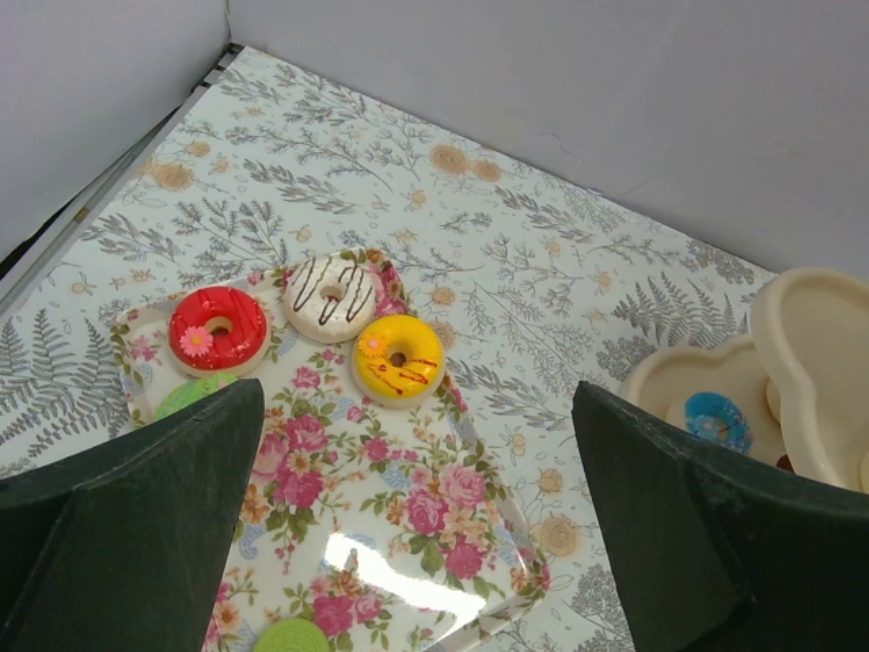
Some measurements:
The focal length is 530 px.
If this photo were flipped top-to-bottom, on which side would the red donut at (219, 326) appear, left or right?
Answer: Left.
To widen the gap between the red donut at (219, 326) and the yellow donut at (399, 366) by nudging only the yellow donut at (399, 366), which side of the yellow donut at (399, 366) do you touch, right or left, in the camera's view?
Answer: Left.
